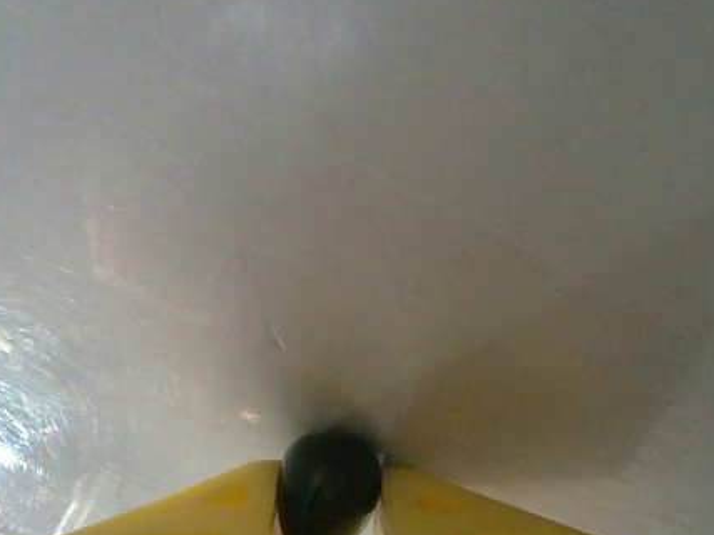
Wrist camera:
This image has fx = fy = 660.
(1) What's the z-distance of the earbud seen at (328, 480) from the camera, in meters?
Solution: Seen from the camera, the earbud seen at (328, 480) lies at a depth of 0.08 m.
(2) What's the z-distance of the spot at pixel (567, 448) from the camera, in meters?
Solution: Seen from the camera, the spot at pixel (567, 448) lies at a depth of 0.07 m.
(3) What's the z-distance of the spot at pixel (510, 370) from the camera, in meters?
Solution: Seen from the camera, the spot at pixel (510, 370) lies at a depth of 0.07 m.
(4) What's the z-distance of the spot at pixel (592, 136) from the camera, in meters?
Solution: Seen from the camera, the spot at pixel (592, 136) lies at a depth of 0.05 m.
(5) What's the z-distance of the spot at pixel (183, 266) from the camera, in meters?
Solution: Seen from the camera, the spot at pixel (183, 266) lies at a depth of 0.08 m.
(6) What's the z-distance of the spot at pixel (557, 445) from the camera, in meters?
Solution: Seen from the camera, the spot at pixel (557, 445) lies at a depth of 0.07 m.
